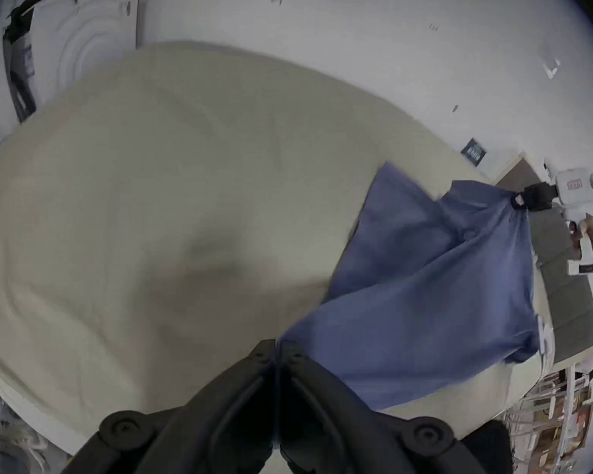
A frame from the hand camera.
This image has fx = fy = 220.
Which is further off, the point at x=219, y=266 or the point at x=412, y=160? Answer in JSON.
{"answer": "point at x=412, y=160"}
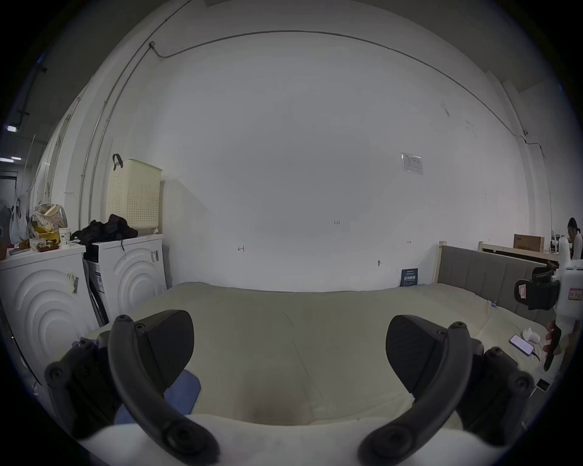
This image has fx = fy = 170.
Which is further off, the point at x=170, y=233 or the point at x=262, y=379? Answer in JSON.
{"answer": "point at x=170, y=233"}
